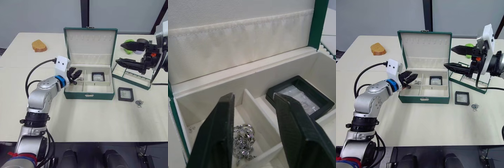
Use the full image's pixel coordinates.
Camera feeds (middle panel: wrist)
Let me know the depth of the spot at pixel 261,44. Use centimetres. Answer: 18.2 cm.
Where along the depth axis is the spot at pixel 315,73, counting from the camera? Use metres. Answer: Roughly 0.231 m.
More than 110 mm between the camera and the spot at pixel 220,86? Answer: Yes.
